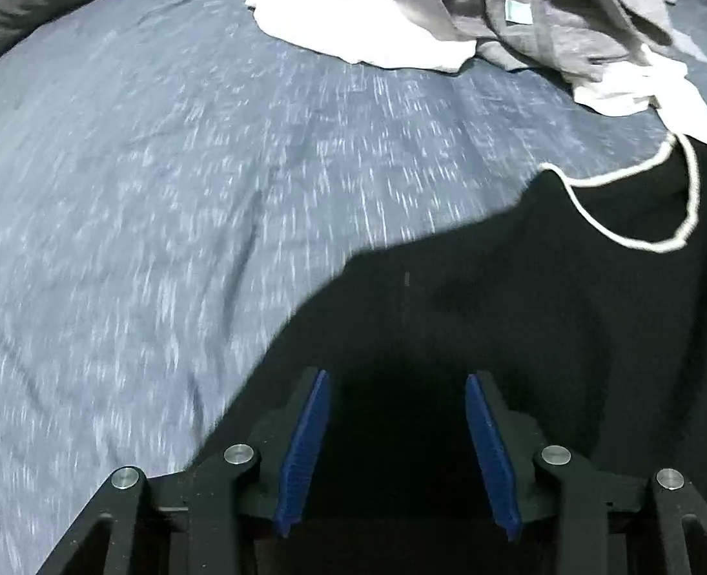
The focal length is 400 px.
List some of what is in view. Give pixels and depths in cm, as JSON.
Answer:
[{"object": "bed", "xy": [137, 219], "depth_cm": 21.9}]

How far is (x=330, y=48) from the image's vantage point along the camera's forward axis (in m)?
0.289

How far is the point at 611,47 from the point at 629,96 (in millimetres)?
51

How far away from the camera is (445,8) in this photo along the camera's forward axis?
0.254 meters

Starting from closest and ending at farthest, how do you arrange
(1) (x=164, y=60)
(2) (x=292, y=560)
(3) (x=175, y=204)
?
1. (2) (x=292, y=560)
2. (3) (x=175, y=204)
3. (1) (x=164, y=60)

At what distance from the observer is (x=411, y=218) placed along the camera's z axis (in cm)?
21.3

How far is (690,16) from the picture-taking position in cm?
38.7

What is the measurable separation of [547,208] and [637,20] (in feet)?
0.854

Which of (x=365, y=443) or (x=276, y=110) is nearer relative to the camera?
(x=365, y=443)

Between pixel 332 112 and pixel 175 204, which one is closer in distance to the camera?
pixel 175 204

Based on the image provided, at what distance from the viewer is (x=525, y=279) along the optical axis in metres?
0.175

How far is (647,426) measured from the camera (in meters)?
0.145

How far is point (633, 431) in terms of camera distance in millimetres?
145

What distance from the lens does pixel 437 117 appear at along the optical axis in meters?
0.252

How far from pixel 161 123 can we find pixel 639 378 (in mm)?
348

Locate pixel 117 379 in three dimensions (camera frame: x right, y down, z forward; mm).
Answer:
(-122, 48, 176)

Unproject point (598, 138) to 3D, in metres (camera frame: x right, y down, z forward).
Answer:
(0.184, -0.113, 0.245)

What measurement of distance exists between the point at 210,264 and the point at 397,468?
0.456 feet
